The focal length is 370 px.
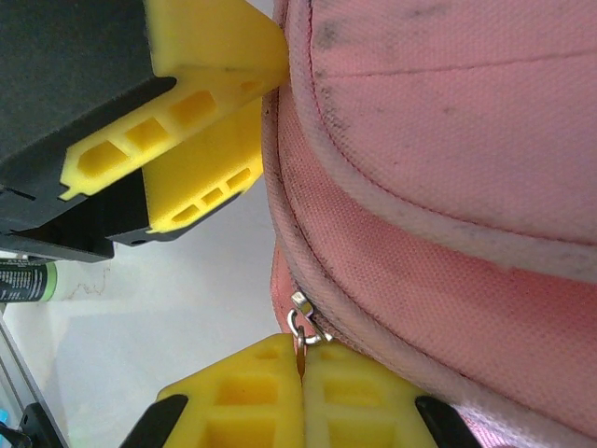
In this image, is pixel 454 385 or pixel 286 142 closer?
pixel 454 385

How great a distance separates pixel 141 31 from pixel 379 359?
0.08 m

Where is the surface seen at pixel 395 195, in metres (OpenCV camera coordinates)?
(0.018, -0.005, 0.067)

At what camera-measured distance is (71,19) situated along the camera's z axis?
0.237 feet

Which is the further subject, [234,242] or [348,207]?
[234,242]

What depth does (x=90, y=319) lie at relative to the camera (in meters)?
0.37

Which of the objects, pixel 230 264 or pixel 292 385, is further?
pixel 230 264

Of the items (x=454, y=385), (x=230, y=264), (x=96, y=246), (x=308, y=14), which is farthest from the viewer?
(x=230, y=264)

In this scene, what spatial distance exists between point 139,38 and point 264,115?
3.6cm

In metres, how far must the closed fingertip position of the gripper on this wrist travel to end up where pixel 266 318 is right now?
0.16

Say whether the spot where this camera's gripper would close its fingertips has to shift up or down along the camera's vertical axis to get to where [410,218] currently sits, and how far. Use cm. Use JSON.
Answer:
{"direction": "up", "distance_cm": 3.5}

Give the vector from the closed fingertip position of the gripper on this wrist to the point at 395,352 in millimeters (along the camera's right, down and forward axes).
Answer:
(17, -10, -27)

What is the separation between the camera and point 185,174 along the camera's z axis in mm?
125

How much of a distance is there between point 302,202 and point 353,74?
2.9cm

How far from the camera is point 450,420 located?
0.06 m

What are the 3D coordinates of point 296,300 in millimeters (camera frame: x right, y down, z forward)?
(0, 19, 88)

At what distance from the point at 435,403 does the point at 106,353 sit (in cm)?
36.6

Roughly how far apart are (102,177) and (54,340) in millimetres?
427

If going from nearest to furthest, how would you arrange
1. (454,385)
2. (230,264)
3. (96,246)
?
1. (454,385)
2. (96,246)
3. (230,264)

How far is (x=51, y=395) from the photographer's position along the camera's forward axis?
398 mm

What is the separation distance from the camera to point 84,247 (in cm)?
11.7

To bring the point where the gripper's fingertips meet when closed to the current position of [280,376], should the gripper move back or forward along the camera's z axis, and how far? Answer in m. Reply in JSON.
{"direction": "back", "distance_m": 0.024}

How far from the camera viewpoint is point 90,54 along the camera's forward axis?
70mm

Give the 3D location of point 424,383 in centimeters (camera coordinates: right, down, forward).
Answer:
(2.2, 2.8, 6.3)

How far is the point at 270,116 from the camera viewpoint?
96 mm

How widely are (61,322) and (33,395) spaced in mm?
98

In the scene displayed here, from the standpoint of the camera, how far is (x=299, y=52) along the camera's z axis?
0.08 metres
